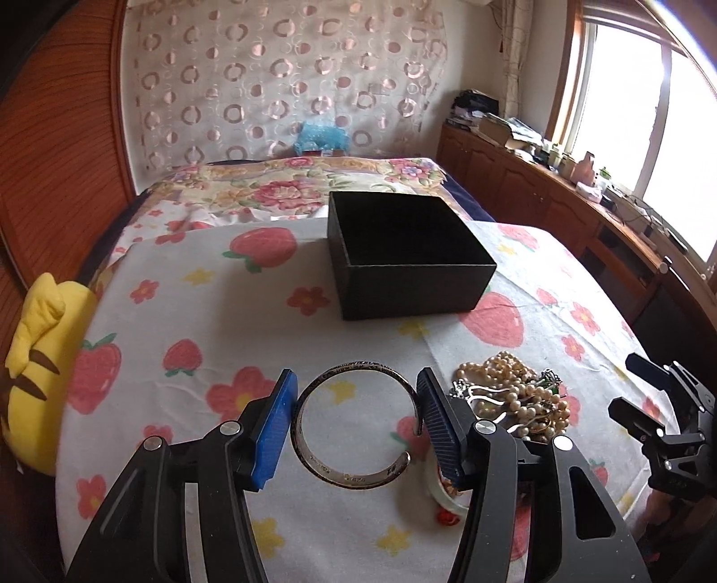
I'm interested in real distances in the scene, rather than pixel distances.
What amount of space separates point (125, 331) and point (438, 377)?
0.906 feet

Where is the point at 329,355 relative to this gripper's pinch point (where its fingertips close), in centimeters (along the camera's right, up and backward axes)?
(-2.1, -0.3, -7.0)

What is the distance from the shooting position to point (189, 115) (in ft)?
4.32

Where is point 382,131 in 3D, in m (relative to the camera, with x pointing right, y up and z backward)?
(0.192, 1.323, -1.802)

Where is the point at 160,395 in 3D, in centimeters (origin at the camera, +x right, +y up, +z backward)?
(-14.4, -6.6, -15.6)

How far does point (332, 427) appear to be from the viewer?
164 millimetres

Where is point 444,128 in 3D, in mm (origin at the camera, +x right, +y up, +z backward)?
(716, 1452, -1851)

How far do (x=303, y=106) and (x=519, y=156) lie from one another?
149.2cm

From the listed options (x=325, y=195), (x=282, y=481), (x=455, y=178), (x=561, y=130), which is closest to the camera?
(x=282, y=481)

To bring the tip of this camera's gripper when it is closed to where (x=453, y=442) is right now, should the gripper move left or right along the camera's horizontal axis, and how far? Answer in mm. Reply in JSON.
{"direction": "right", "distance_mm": 28}

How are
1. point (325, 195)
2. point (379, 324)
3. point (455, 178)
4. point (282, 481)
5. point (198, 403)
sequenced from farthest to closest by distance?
point (455, 178), point (325, 195), point (379, 324), point (198, 403), point (282, 481)

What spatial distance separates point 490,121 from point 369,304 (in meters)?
1.92

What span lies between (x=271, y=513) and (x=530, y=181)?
68.09 inches

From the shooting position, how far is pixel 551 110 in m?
1.19

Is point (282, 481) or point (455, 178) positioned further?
point (455, 178)

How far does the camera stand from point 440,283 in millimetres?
210

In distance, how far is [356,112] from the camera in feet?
5.51

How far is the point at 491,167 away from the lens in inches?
59.18

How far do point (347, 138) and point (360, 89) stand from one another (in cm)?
40.4

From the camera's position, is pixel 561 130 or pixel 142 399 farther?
pixel 561 130

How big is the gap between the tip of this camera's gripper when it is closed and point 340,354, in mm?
74

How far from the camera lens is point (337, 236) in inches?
8.79

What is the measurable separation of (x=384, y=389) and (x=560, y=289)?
28.9 centimetres

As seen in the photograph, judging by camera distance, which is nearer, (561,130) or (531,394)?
(531,394)

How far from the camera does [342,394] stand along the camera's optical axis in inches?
7.12

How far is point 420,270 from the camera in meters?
0.20

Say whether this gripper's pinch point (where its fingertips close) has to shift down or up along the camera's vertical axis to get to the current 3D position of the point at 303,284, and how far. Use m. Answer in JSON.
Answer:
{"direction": "up", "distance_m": 0.053}
